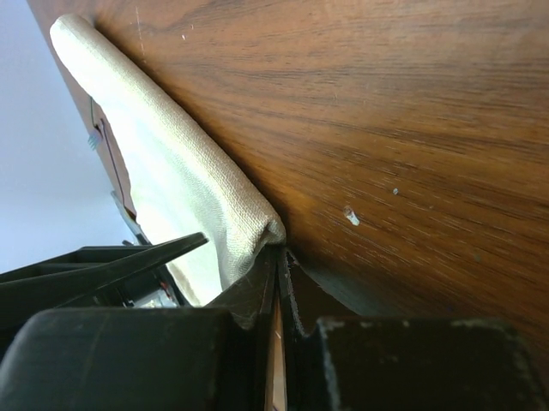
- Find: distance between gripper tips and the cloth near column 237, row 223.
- 0.026 m.
